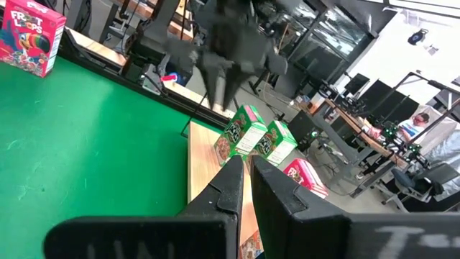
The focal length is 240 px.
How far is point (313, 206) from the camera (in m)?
0.062
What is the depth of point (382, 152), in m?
2.808
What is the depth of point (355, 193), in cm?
325.7
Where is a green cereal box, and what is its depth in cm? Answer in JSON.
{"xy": [245, 130], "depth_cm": 46.4}
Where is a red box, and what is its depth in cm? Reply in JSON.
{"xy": [299, 170], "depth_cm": 41.7}
